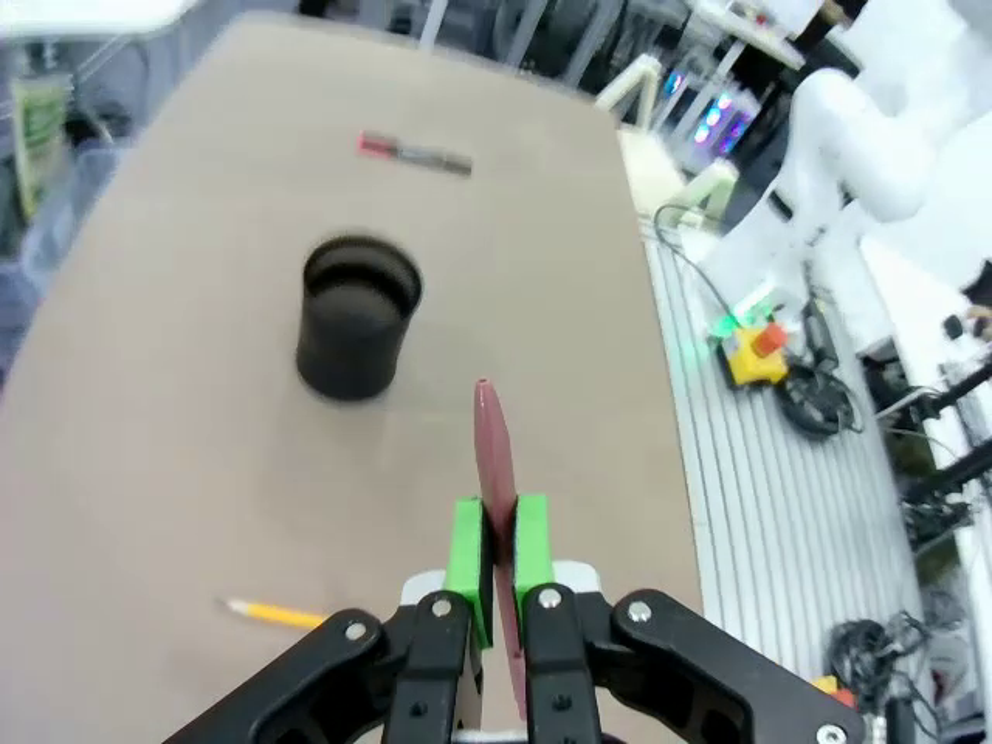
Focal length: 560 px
<question>What size is the dark cup at (363,287) along its longest edge? Reply in plain English.</question>
<answer>I'd put the dark cup at (363,287) at 12.3 cm.</answer>
<question>Could you tell me the width of the dark cup at (363,287)? Reply in plain English.</question>
<answer>About 7.1 cm across.</answer>
<question>Which one is deeper in the image, the yellow pencil at (281,616) or the dark cup at (363,287)? Reply in plain English.</question>
<answer>I'd go with the dark cup.</answer>
